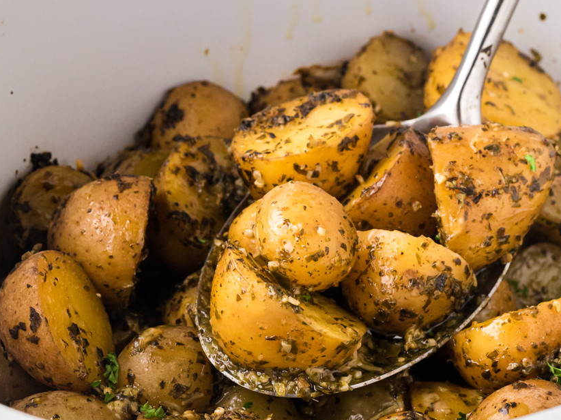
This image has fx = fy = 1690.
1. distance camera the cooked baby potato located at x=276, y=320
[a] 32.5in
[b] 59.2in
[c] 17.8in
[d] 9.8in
c
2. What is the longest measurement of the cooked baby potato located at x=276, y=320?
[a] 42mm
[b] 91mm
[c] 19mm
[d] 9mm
a
